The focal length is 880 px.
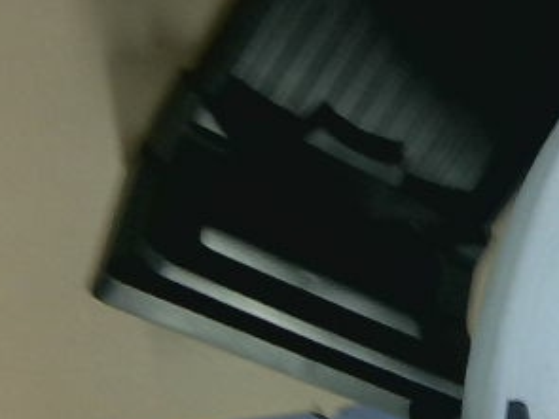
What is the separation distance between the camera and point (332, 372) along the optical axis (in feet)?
0.863

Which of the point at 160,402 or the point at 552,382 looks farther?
the point at 160,402

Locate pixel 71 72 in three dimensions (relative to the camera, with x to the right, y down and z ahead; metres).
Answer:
(-0.062, -0.041, 0.272)

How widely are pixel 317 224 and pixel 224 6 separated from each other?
0.243ft

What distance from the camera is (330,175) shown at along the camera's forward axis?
0.922ft

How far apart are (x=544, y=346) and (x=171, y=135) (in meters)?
0.125

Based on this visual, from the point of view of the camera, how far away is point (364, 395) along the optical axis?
0.270 m

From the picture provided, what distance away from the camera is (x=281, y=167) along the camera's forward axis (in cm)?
27.8

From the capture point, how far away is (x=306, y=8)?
25.8cm

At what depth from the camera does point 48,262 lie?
30.0cm

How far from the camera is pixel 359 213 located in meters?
0.288

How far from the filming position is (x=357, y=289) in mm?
286

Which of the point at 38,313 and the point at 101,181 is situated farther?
the point at 38,313

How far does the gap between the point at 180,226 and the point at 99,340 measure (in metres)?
0.076

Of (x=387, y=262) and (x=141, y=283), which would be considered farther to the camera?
(x=387, y=262)

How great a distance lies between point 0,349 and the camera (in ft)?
1.029

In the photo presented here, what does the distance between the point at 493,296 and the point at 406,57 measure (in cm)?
10.5

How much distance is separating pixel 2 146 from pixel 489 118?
0.497ft

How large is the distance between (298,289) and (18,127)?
0.322ft

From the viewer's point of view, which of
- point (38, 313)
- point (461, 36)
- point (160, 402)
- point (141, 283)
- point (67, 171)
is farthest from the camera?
point (160, 402)

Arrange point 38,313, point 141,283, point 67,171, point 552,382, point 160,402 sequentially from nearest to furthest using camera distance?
point 552,382 < point 141,283 < point 67,171 < point 38,313 < point 160,402

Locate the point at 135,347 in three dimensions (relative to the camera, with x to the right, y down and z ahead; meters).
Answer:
(-0.049, 0.047, 0.317)

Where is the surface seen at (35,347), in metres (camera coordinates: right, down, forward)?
(-0.081, 0.046, 0.314)
